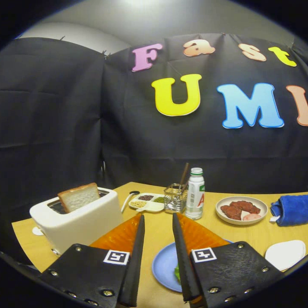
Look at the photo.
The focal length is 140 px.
Find the depth of the table near (160, 233).
About 38.1 cm

What's the range from the camera to the bottle near (195, 193)?
About 42.3 cm

Find the depth of pixel (220, 109).
About 70.9 cm

Okay, how far behind pixel (230, 199) does pixel (95, 123) sit?
About 56.0 cm

What's the distance from my viewpoint to pixel (243, 148)?
About 65.6 cm

In this picture, how far from the camera is pixel (223, 80)?
About 67.8 cm

